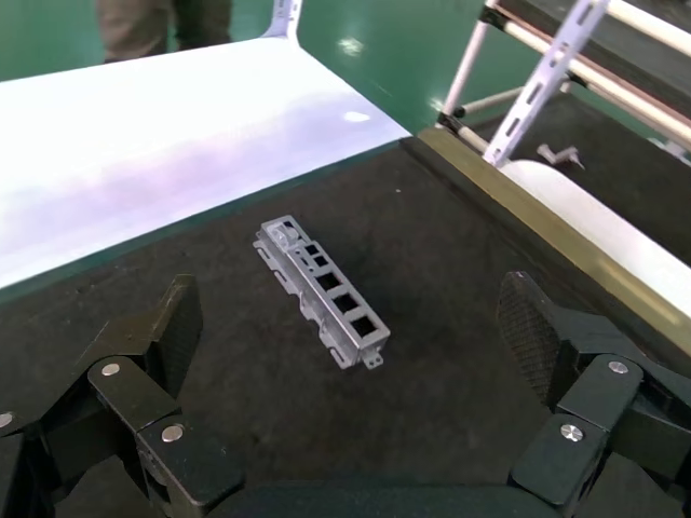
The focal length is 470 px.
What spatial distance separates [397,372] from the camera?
0.319 m

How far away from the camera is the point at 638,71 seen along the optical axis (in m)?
0.835

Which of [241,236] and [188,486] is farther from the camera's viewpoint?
[241,236]

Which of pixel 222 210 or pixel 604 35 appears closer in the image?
pixel 222 210

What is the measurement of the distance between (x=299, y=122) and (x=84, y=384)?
60.4 centimetres

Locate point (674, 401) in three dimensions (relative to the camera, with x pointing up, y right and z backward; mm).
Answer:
(-30, 69, -101)

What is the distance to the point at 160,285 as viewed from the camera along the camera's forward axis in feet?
1.049

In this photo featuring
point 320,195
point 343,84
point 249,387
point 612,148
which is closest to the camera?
point 249,387

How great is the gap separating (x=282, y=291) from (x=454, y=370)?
0.133 metres

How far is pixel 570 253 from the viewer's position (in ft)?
1.372

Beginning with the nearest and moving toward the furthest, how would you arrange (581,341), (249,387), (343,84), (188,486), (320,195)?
(188,486) < (581,341) < (249,387) < (320,195) < (343,84)

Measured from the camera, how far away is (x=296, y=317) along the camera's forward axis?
32.8 centimetres

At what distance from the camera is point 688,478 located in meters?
0.099

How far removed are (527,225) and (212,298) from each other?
283mm

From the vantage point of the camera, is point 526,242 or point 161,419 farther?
point 526,242

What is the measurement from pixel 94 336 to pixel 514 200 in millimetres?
369

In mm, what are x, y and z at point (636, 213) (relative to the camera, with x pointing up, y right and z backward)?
(110, 697, -1159)

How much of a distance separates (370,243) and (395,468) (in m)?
0.178

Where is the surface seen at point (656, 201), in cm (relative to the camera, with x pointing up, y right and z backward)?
(14.5, 78.2, -121.7)

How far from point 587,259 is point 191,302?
1.230ft

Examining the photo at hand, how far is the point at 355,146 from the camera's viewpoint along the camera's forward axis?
0.657 meters

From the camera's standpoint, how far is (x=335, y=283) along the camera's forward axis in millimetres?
332

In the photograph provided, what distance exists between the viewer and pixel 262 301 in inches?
13.02
